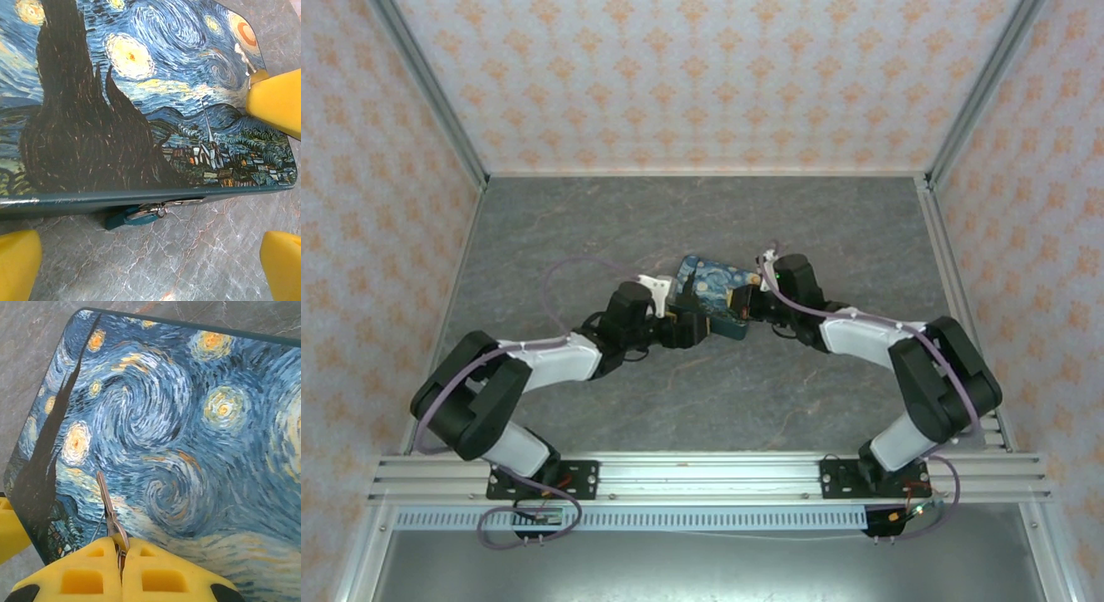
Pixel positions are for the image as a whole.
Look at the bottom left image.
> Measure how far the point at (235, 302) and the point at (50, 518) are from each other. Report lengths in inches.
about 7 in
> How much more remote from the camera is the point at (235, 302) than the point at (298, 582), in inches?
about 4 in
> Estimate depth: the point at (50, 518). Report lengths in inches.
about 5 in
> i need the depth for the point at (15, 456)
Report lengths in inches.
about 7 in
> Please tell me whether the point at (12, 453) or the point at (34, 592) is farther from the camera.
the point at (12, 453)
> Tell me the distance from the viewpoint to the point at (25, 355). Report lengths in inches.
about 15 in
